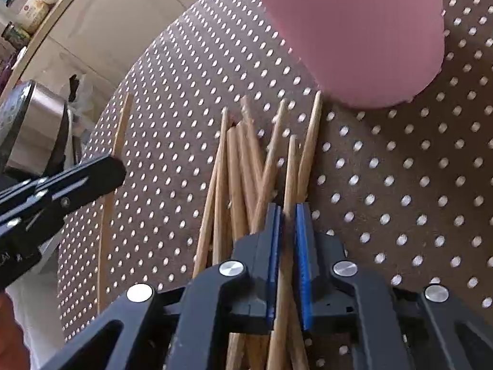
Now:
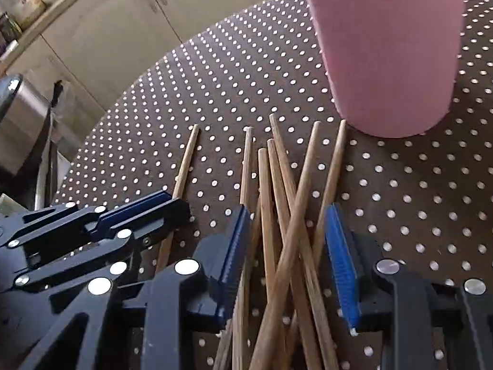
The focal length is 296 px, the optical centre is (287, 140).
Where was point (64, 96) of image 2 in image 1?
[82, 88]
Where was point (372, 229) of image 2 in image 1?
[348, 217]
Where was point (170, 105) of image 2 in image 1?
[158, 92]
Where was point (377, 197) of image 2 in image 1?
[355, 179]
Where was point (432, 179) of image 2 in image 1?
[419, 156]
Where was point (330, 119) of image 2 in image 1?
[307, 91]
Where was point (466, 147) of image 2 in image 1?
[462, 114]
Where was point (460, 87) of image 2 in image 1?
[456, 39]
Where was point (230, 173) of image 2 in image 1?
[209, 160]
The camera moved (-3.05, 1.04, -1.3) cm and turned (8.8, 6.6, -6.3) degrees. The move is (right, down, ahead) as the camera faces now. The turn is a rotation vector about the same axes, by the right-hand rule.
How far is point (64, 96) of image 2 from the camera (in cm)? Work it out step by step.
In image 1: (82, 88)
Lens distortion: too large to triangulate
Depth by eye ≈ 71.7 cm
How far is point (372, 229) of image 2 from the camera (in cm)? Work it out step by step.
In image 1: (348, 217)
Lens distortion: too large to triangulate
Depth by eye ≈ 12.5 cm
